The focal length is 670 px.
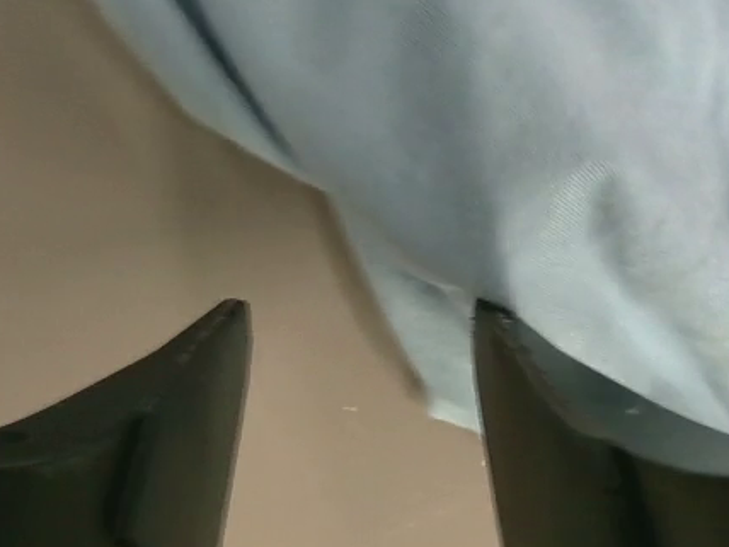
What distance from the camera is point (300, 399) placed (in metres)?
0.202

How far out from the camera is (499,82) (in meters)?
0.131

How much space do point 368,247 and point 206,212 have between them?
43mm

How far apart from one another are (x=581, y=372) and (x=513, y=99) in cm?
6.0

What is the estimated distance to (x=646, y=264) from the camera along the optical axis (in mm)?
152

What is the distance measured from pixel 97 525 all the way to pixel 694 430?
6.7 cm

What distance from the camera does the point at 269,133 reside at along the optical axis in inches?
5.51

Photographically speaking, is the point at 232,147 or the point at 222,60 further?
the point at 232,147

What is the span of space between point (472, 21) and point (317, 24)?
30 millimetres

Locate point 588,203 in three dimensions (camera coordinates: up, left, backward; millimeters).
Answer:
(15, -48, -143)

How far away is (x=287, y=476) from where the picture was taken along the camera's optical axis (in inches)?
8.32

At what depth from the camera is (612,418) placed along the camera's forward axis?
8.3 cm

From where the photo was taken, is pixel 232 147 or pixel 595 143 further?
pixel 232 147

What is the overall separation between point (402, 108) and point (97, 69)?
0.070 meters

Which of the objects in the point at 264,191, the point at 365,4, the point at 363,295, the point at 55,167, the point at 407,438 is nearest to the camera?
the point at 365,4

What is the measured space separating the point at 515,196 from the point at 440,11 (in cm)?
4.1

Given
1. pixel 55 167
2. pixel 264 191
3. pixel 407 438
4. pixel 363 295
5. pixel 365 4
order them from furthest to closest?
pixel 407 438 → pixel 363 295 → pixel 264 191 → pixel 55 167 → pixel 365 4

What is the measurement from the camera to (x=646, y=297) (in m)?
0.158

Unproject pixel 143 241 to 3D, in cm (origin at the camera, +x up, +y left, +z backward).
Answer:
(0.8, 5.5, -16.4)

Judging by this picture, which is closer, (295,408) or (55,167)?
(55,167)

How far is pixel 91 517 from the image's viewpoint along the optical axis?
0.066 meters

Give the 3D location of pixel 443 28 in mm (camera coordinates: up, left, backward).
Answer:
(48, -15, -127)

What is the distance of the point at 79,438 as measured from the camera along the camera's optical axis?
0.242ft
